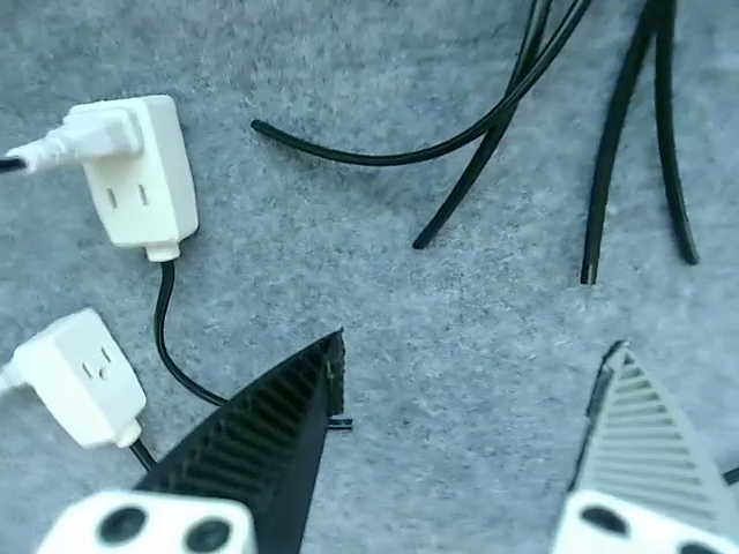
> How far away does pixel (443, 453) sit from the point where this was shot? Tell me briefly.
It's roughly 21.9 centimeters from the lens.
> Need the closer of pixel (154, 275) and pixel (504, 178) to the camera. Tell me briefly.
Pixel (504, 178), by the look of it.
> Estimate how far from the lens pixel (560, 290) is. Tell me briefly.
Roughly 19.1 centimeters from the viewpoint.
